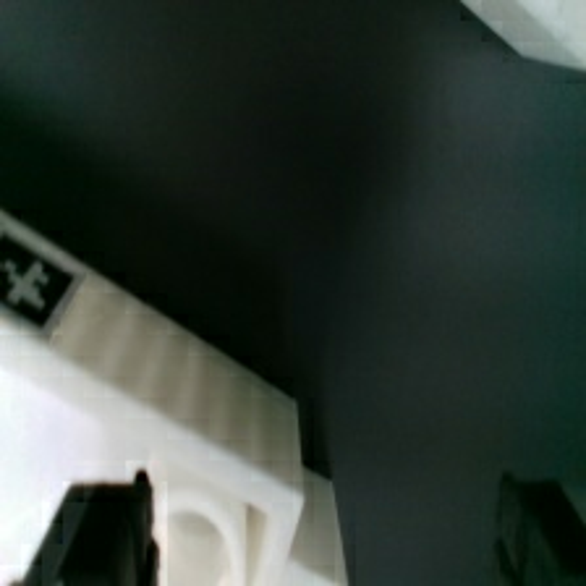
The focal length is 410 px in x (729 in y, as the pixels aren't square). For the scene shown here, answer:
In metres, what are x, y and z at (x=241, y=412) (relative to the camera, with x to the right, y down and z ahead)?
(-0.018, 0.023, 0.135)

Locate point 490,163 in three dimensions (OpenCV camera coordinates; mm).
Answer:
(63, -23, 136)

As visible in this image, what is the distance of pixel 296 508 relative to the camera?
0.127 m

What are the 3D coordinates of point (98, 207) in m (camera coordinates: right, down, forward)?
(-0.062, -0.014, 0.129)

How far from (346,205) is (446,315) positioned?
0.044 metres

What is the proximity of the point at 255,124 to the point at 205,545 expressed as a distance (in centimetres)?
8.3

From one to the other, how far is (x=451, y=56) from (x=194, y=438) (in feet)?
0.332

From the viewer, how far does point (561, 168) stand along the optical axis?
0.139m

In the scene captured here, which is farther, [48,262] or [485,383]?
[485,383]

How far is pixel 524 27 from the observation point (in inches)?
4.87

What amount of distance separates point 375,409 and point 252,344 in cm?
4.8

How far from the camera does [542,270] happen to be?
0.481 feet

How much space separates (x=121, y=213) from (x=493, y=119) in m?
0.119

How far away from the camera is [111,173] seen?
0.417 ft

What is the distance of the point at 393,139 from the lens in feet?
0.436

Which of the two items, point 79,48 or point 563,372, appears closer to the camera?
point 79,48

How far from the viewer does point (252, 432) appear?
132mm

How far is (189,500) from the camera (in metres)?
0.130

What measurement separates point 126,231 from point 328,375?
0.073 meters

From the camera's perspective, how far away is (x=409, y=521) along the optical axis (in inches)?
6.48

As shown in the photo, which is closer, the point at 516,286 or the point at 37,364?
the point at 37,364
